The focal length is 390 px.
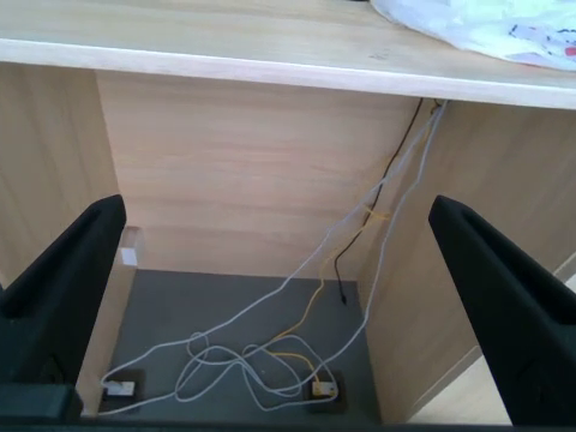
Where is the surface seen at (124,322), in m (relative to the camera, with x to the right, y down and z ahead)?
(-0.495, 0.323, 1.192)

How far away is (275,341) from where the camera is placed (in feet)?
3.99

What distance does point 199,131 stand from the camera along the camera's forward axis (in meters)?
0.96

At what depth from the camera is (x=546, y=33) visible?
1.225 ft

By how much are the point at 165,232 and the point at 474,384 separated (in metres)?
0.87

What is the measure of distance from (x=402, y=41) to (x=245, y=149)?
0.64 m

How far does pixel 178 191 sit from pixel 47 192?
0.43 m

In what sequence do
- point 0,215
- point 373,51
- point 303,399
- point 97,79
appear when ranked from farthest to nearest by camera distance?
point 303,399 → point 97,79 → point 0,215 → point 373,51

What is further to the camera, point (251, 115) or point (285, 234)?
point (285, 234)

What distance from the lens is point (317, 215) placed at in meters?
1.18

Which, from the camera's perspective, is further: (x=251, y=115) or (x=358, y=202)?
(x=358, y=202)

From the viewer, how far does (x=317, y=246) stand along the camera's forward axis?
49.96 inches

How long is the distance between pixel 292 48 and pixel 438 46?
145 millimetres

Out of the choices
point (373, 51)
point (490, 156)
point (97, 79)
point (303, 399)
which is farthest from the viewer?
point (303, 399)

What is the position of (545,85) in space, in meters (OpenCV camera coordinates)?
(0.219, -0.111, 0.369)

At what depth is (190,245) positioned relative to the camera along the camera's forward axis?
4.068 ft

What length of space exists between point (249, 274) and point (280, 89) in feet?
2.19

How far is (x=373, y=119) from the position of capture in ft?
3.16

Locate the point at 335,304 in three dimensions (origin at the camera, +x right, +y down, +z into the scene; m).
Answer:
(0.154, 0.285, 1.324)

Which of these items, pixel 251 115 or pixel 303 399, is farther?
pixel 303 399

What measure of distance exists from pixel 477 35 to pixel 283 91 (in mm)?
559

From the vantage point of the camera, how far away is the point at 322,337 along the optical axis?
49.12 inches

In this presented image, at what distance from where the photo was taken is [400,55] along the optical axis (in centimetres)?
37.5
